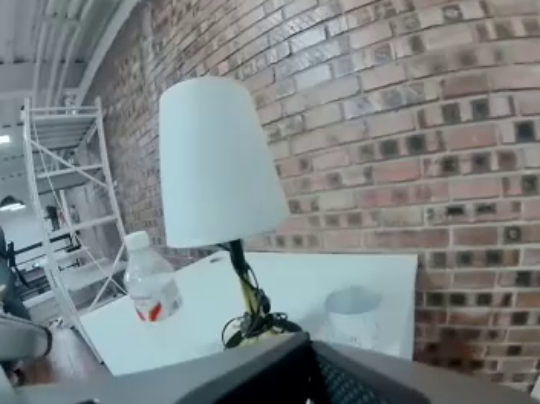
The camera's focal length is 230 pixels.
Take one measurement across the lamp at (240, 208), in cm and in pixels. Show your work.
Real size ≈ 13.4 cm
Endpoints: (165, 217), (286, 204)
Apparent size = √((286 − 165)² + (217 − 204)²) = 122 px
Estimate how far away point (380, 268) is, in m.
0.56
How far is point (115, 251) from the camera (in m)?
1.90
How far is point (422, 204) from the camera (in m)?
0.55
